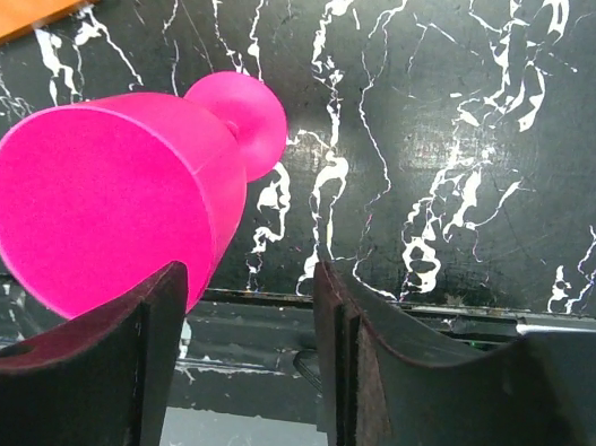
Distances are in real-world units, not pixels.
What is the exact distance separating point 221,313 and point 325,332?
0.808 ft

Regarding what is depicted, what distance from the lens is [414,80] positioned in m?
0.27

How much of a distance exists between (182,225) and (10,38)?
19.5 cm

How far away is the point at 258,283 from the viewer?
338mm

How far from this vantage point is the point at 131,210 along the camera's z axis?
0.20 metres

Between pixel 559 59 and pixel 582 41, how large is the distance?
0.01 metres

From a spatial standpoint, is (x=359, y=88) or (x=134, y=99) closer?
(x=134, y=99)

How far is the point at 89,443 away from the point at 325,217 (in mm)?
252

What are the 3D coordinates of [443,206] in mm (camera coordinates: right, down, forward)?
(95, -11, 295)

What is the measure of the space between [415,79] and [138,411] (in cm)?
24.0

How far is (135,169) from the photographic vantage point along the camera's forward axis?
0.648ft

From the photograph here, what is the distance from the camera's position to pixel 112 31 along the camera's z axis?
276 millimetres

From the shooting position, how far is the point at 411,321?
9.4cm

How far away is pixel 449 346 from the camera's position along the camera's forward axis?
78 millimetres

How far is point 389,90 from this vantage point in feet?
0.89

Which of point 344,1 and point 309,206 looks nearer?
point 344,1

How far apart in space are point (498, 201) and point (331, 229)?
108mm

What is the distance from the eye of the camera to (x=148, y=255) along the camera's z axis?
19.6 centimetres

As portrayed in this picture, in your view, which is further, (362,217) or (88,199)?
(362,217)

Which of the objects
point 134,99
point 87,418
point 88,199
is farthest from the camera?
point 88,199

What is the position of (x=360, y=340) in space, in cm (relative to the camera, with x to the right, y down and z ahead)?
(1.1, 2.1, 8.2)

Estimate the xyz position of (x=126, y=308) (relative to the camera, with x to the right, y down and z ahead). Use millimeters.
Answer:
(-37, 19, 94)

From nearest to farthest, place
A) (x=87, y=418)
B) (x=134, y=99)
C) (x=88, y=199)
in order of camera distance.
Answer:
(x=87, y=418)
(x=134, y=99)
(x=88, y=199)
